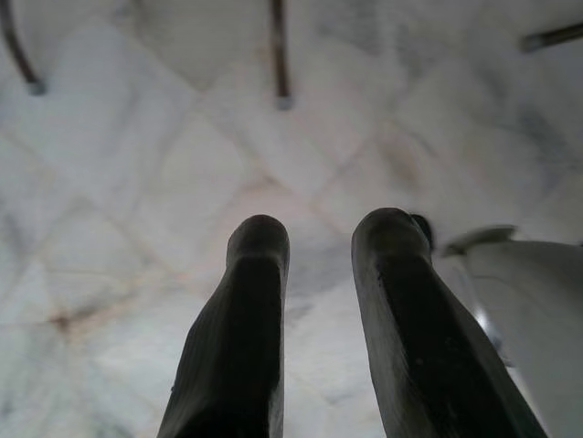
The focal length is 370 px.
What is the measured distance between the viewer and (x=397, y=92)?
596 millimetres

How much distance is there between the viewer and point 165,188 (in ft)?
2.086

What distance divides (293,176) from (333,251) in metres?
0.140

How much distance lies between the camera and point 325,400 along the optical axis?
2.092ft

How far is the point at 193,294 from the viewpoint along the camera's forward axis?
0.647 metres

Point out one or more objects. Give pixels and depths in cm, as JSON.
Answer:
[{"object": "floor", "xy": [136, 183], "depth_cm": 63.9}]

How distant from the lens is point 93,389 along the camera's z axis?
2.213ft

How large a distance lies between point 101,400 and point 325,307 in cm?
44.1

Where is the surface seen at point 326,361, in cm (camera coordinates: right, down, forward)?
(6.0, 24.2, 63.3)

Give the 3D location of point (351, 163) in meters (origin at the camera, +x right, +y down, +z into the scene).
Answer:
(0.097, -0.091, 0.607)

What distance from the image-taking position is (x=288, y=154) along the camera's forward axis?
0.615 metres

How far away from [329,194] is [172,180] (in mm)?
266

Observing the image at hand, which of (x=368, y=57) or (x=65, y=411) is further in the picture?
(x=65, y=411)

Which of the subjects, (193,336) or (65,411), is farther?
(65,411)

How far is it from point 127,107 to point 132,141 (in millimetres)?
58

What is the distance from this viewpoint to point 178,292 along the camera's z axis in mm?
649

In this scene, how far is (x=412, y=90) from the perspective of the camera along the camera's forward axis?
59.5 centimetres
